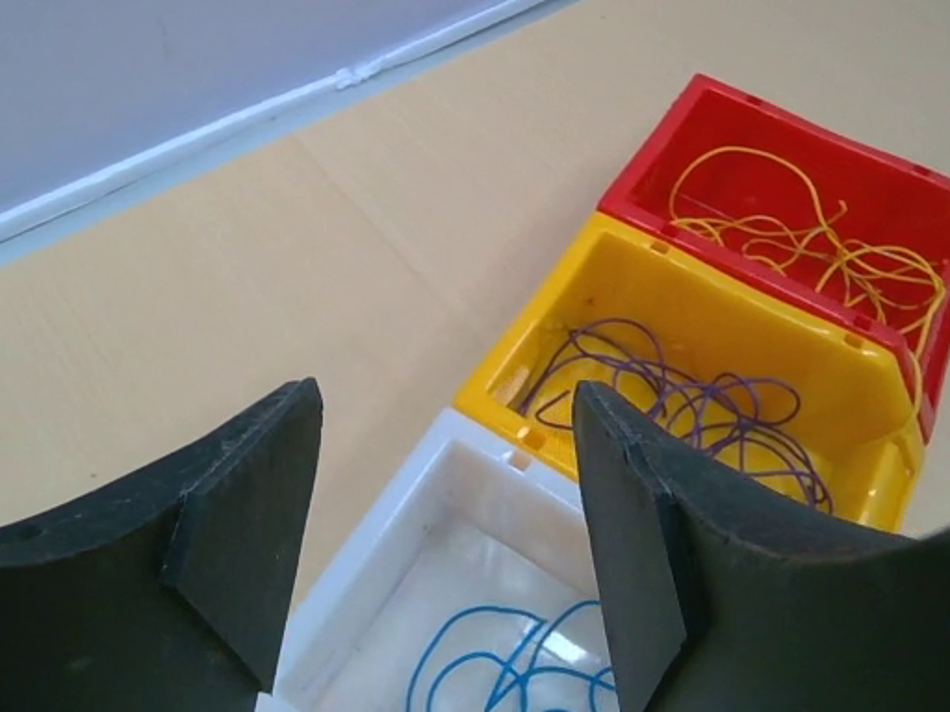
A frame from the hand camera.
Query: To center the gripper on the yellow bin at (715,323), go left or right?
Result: right
